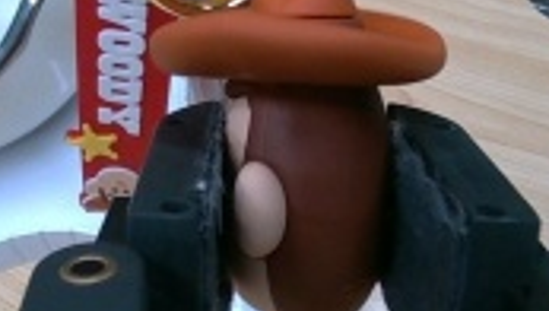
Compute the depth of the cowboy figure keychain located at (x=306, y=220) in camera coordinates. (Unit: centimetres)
8.8
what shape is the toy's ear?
it's a smooth oval.
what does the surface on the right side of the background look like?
it's light tan with a wood grain look.
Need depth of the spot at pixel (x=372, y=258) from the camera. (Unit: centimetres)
9.3
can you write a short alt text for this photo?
a robot gripper holds a small toy figure wearing a hat, with a printed tag behind it.
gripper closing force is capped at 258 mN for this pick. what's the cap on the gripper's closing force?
258 mN
